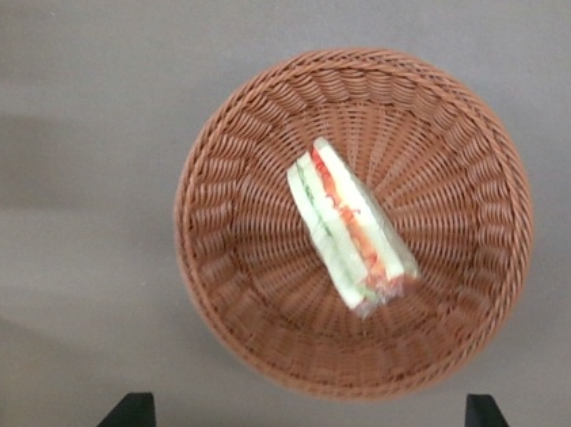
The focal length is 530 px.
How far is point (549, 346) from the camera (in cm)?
49.7
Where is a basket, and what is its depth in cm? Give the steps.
Location: (221, 269)
Opposite edges: (175, 224), (532, 224)
Apparent size = 532 - 175 = 357 px
Actual size ≈ 29.1 cm
Depth = focal length * actual size / apparent size = 530 * 29.1 / 357 = 43.2 cm
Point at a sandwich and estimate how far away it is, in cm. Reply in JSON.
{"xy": [350, 228], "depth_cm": 38.2}
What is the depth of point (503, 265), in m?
0.433
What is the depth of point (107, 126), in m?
0.477
